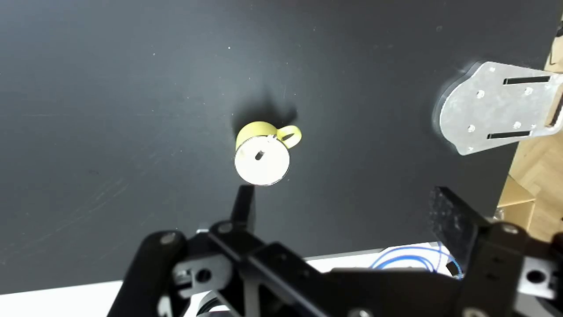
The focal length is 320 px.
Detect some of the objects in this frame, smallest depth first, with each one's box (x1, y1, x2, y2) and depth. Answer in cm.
- yellow mug: [235, 122, 302, 151]; 60.2 cm
- silver metal plate: [437, 62, 563, 155]; 63.2 cm
- cardboard box: [497, 176, 535, 231]; 118.2 cm

